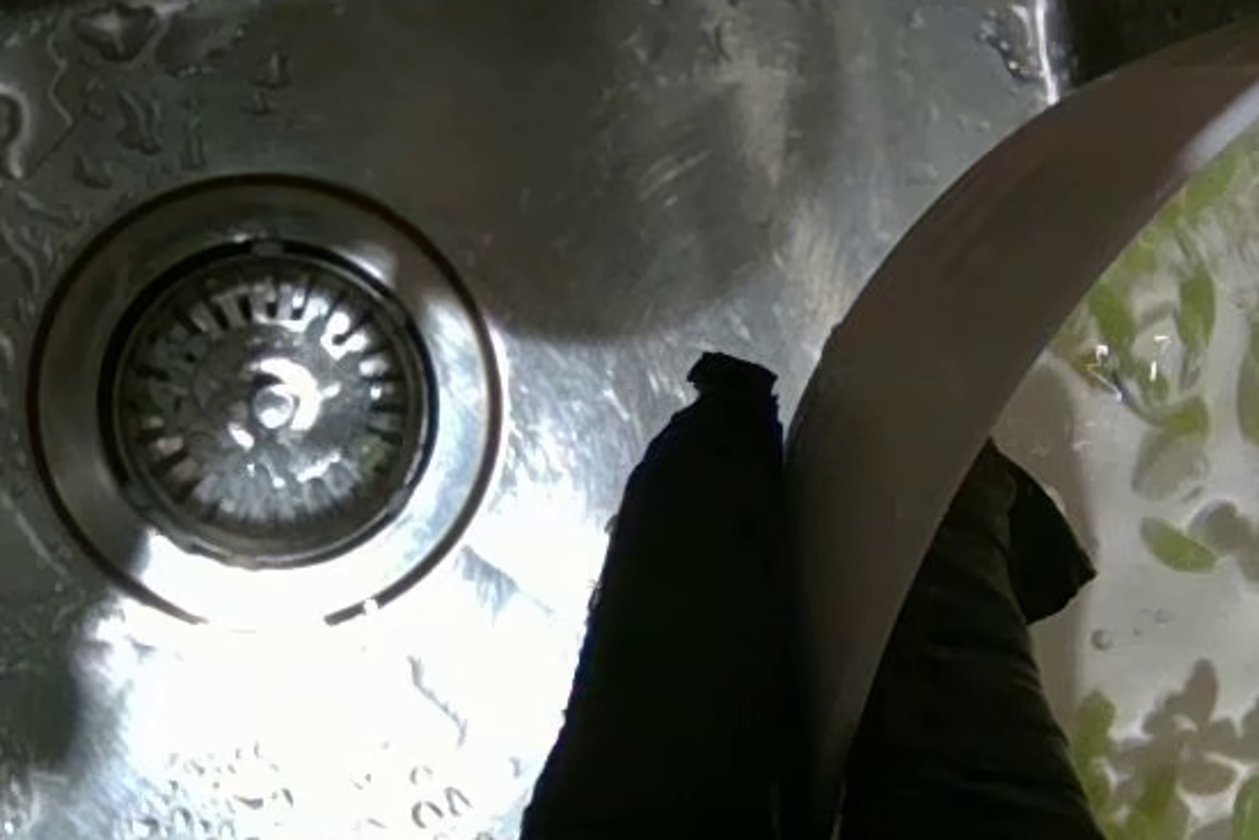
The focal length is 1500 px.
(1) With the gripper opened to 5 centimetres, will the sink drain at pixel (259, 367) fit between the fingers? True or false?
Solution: False
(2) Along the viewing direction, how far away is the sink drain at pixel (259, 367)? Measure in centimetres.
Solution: 37.7 centimetres
